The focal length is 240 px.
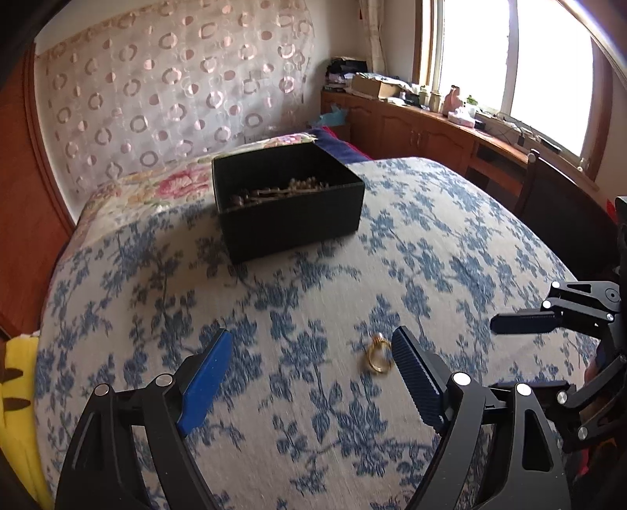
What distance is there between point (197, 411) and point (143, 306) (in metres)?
0.153

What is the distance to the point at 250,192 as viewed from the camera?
0.916ft

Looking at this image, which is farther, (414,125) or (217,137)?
(217,137)

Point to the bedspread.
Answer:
(451,235)

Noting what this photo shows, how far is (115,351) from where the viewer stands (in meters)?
0.140

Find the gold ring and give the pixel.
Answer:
(378,355)

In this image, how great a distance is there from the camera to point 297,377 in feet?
0.467

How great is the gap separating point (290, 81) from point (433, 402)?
7.431 ft

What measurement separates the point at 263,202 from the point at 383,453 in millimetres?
190

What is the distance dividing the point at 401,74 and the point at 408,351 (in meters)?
2.243

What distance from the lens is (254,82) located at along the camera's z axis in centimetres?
150.1

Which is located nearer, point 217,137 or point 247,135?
point 217,137

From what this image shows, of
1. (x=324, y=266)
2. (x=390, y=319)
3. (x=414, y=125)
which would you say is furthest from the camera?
(x=414, y=125)

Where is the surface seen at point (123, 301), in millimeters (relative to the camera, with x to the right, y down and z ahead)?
(-180, 33, 175)

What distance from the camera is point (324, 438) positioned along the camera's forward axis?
115 millimetres

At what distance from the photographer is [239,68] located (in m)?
1.361

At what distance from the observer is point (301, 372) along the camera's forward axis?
0.476 ft

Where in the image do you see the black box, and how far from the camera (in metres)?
[286,204], 0.184 metres

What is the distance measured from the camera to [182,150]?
160.8 cm

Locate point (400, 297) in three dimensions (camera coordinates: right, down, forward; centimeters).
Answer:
(7.1, 2.5, 18.6)
